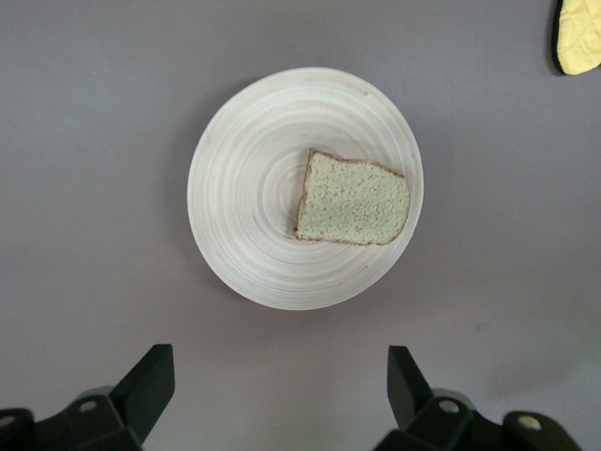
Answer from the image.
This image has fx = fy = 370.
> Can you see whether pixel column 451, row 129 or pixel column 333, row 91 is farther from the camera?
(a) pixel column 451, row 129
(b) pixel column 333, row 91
a
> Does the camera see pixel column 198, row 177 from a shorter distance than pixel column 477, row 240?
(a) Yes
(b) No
a
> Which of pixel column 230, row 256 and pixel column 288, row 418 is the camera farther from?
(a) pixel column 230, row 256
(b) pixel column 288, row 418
b
